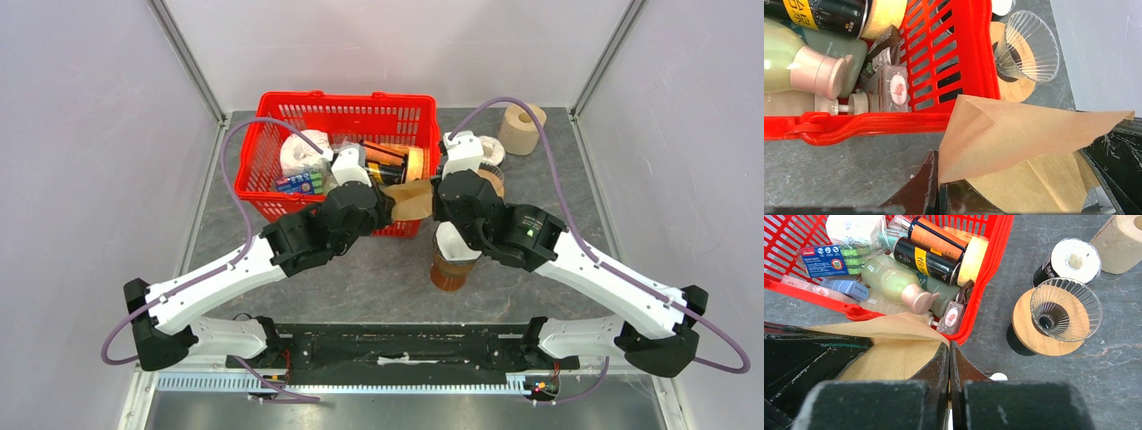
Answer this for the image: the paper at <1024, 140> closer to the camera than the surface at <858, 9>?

Yes

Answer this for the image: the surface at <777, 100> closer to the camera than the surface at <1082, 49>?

Yes

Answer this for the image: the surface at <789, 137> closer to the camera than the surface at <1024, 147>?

No

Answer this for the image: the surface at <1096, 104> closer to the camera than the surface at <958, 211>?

No

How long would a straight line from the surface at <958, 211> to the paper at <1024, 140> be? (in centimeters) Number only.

6.9

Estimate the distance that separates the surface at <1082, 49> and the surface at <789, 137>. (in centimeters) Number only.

74.3

